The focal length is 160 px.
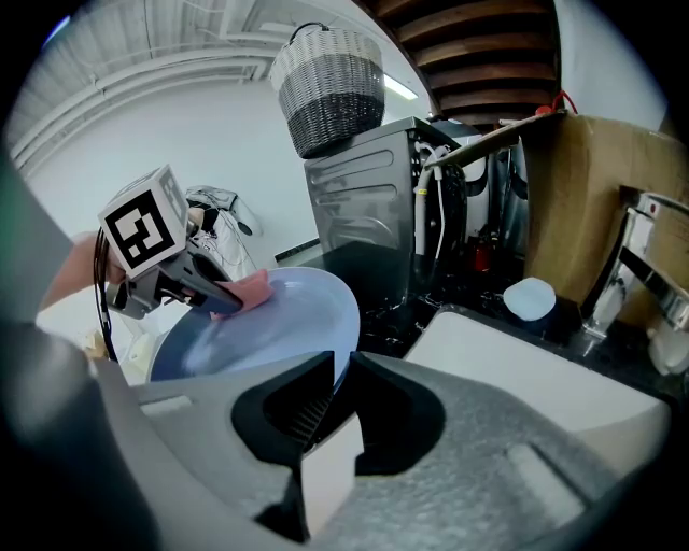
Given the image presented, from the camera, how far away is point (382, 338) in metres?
0.16

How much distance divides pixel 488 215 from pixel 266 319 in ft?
4.68

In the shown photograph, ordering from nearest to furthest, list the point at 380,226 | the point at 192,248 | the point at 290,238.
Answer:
the point at 192,248 < the point at 380,226 < the point at 290,238

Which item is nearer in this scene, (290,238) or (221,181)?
(221,181)

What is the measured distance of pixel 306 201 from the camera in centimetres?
200.1

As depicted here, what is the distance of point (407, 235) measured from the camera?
0.45m

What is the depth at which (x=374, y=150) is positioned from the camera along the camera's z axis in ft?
1.27

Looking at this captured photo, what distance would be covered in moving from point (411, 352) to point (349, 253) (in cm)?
26.0

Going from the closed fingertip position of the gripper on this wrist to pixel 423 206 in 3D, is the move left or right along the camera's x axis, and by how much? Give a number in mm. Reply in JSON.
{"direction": "right", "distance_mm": 219}

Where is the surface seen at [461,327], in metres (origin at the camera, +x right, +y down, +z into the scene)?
(0.142, 0.065, 0.164)

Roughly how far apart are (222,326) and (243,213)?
1350mm

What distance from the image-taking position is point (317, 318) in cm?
19.8

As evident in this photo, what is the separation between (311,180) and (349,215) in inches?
10.33

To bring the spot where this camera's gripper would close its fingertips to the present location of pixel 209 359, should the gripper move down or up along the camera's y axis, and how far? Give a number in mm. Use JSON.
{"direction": "down", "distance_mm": 54}

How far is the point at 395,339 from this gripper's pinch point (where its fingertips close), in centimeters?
8.4

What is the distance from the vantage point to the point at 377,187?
444 mm

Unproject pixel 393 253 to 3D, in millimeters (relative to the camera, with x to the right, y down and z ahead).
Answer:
(108, -42, 333)

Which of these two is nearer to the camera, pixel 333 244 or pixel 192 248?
pixel 192 248

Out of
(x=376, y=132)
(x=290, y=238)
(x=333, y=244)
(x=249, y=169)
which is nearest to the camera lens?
(x=376, y=132)

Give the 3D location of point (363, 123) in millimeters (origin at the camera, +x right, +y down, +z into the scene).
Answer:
(66, -465, 398)

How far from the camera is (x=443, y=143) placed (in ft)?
1.31

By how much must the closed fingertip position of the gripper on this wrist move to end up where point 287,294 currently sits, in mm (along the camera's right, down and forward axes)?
(-76, -21, 137)

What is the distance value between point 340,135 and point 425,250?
1.413ft

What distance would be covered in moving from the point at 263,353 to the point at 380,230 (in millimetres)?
466

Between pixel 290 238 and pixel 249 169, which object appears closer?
pixel 249 169

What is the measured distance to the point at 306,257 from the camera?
1947 mm

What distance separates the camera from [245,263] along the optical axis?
1.70 meters
